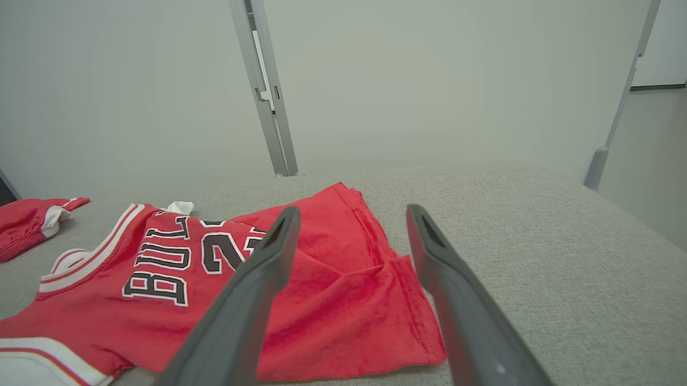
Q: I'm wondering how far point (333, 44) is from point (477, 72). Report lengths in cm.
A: 38.9 cm
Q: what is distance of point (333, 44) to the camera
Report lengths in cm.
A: 67.0 cm
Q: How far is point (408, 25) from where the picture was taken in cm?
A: 64.9 cm
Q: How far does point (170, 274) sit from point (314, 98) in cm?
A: 59.5 cm
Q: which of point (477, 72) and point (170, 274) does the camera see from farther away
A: point (477, 72)
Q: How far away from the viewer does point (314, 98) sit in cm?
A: 73.5 cm
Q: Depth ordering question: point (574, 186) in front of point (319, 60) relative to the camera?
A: yes
